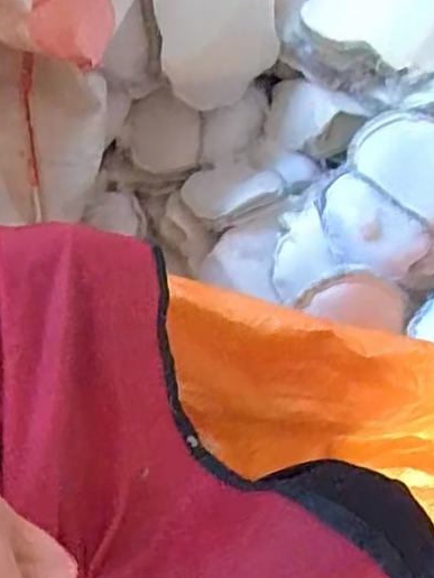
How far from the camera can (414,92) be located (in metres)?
0.762

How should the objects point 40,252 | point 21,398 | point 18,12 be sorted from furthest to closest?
1. point 18,12
2. point 40,252
3. point 21,398

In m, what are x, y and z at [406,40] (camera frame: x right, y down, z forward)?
(0.199, -0.261, 0.754)

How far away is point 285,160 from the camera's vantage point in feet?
2.707

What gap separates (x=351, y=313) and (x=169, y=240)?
264mm

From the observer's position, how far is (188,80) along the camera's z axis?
84.7cm

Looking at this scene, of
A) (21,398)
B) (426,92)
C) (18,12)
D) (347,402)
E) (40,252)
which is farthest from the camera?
(426,92)

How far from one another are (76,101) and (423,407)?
464mm

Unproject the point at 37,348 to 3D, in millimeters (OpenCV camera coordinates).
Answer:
(-116, 39, 447)

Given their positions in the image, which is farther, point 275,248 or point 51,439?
point 275,248

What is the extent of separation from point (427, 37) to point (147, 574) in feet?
2.020

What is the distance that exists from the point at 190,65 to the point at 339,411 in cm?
45.7

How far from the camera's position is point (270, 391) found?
0.623 meters

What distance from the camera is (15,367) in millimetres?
438

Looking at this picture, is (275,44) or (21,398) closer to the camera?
(21,398)

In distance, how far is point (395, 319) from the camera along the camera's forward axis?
2.247ft

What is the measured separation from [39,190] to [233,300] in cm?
27.4

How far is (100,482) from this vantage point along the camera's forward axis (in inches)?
17.62

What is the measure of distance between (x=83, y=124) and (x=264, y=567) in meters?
0.522

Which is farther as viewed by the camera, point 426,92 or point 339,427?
point 426,92

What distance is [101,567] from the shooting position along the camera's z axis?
411mm

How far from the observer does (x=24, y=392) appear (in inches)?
17.14

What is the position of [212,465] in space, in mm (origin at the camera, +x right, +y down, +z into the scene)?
(-4, 131, 519)
